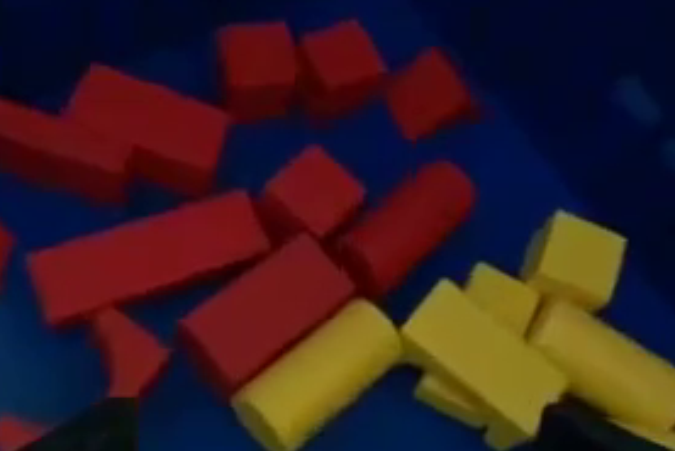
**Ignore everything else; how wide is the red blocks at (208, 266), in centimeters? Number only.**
3.0

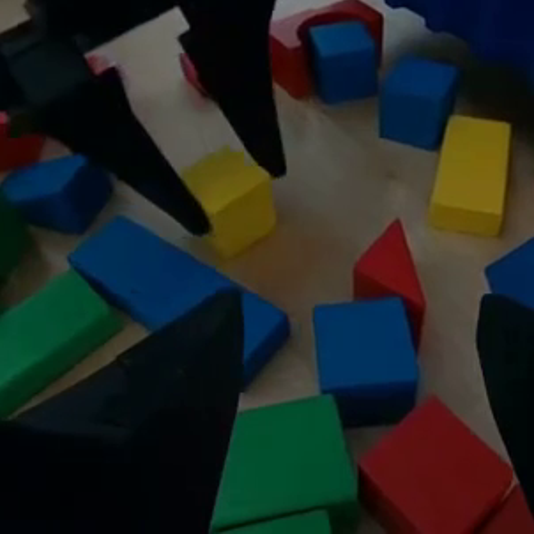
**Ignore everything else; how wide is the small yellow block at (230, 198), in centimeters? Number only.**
2.8

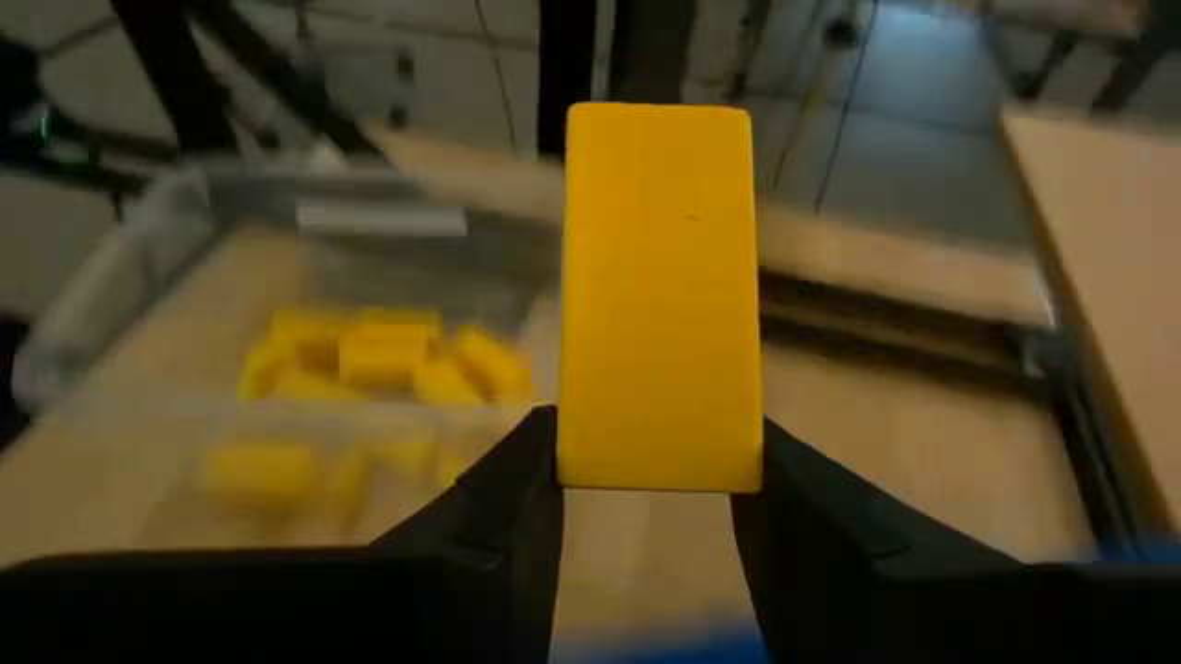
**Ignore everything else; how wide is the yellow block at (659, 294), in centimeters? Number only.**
3.0

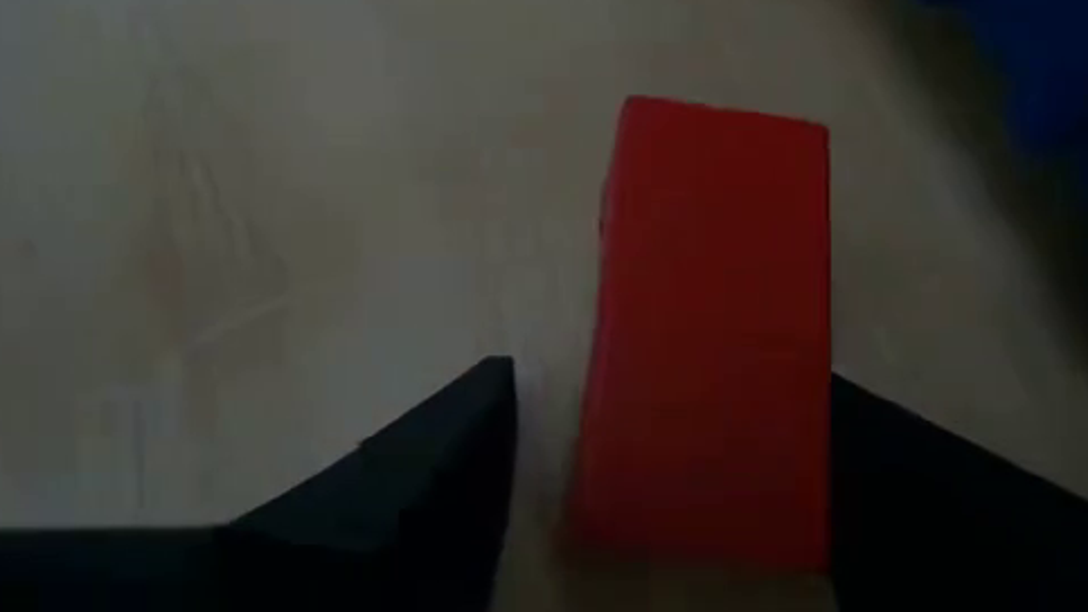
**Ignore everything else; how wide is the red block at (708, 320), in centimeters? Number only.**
2.9

